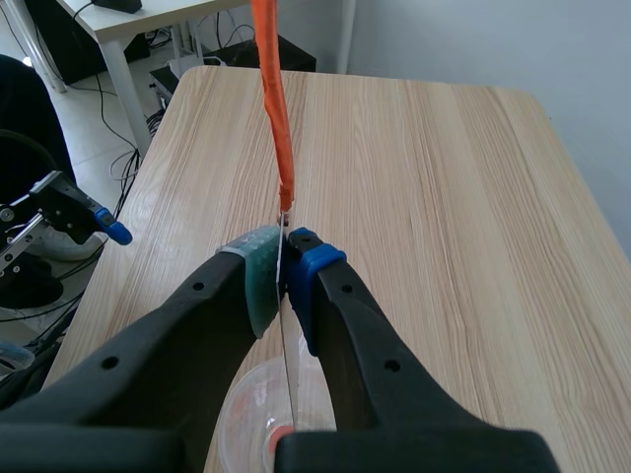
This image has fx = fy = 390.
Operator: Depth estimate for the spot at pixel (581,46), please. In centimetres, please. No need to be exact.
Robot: About 72 cm.
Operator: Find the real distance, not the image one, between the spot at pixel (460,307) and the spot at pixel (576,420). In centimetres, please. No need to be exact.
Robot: About 14 cm.
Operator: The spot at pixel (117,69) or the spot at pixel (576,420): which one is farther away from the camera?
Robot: The spot at pixel (117,69).
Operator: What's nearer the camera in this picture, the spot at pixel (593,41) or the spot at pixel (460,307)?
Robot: The spot at pixel (460,307).
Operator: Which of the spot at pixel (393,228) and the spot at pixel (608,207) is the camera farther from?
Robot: The spot at pixel (608,207).
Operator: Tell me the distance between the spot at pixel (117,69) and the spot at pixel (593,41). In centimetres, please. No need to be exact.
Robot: About 93 cm.
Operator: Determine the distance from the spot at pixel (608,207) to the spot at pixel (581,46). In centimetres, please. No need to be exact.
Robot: About 32 cm.
